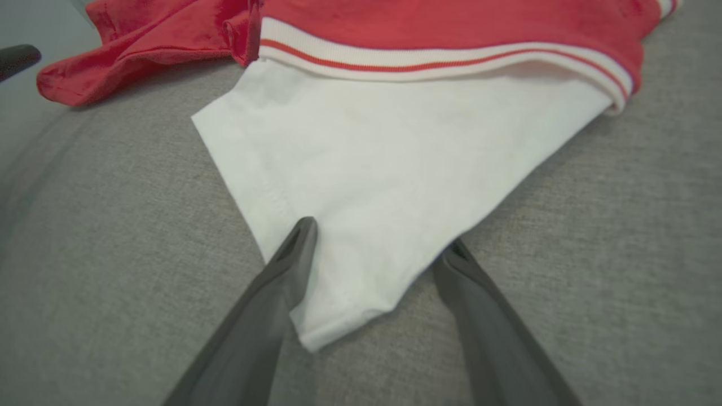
**how far is the spot at pixel (597, 367) from the white panel seen at (394, 170) in real life**
80 millimeters

**If I'm looking through this camera, how far away is the spot at pixel (437, 16)?**
136 millimeters

**From where this photo was taken, how far away is the white panel seen at (394, 170)?**
104 millimeters

